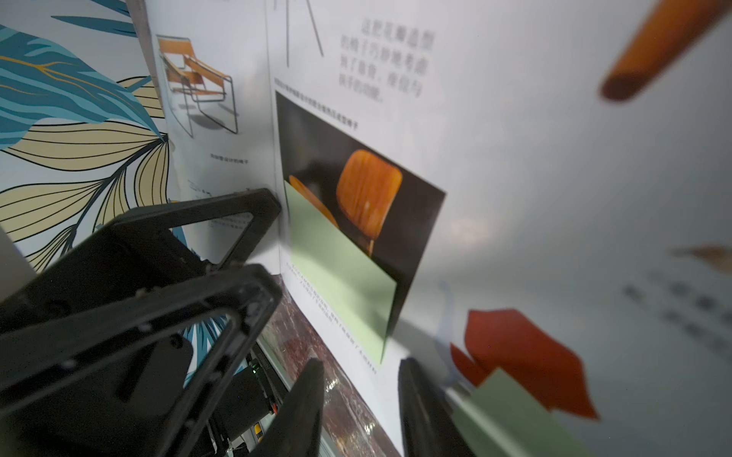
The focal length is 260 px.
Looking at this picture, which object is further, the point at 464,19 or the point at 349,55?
the point at 349,55

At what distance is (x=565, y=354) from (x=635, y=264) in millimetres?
22

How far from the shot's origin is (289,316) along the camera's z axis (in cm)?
20.2

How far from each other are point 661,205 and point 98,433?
0.135 meters

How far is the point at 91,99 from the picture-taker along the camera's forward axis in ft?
1.332

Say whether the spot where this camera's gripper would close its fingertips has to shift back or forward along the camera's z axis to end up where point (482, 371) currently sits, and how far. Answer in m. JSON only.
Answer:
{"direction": "back", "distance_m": 0.027}

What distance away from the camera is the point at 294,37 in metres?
0.083

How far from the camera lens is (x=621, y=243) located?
0.040 meters

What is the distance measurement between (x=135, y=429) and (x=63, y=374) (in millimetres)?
34

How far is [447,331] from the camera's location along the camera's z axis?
0.074 meters

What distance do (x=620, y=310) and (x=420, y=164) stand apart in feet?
0.145

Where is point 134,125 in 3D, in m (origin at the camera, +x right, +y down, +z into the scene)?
(-0.391, -0.160, 0.444)

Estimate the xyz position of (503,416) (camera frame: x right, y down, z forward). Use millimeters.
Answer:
(38, 47, 67)

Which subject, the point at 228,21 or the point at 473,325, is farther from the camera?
the point at 228,21

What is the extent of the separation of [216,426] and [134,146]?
0.442m

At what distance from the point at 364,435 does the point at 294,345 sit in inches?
3.50

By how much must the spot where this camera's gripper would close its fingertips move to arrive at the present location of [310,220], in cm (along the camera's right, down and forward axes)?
(-2.3, -5.2, 2.4)

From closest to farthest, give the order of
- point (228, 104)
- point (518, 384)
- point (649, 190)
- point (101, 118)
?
1. point (649, 190)
2. point (518, 384)
3. point (228, 104)
4. point (101, 118)

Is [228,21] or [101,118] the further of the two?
[101,118]

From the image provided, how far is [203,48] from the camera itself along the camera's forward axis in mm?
107

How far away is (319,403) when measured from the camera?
0.286 feet

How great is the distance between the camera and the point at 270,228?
6.13 inches

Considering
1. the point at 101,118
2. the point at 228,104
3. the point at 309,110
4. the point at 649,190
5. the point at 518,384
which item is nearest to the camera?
the point at 649,190

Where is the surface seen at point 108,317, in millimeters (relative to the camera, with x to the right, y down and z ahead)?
(-64, 22, 65)

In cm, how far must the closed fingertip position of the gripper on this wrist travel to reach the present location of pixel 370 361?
2.2

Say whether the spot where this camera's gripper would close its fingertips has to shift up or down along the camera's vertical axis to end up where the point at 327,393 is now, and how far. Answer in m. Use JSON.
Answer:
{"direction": "down", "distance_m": 0.064}

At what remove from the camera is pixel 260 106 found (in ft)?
0.366
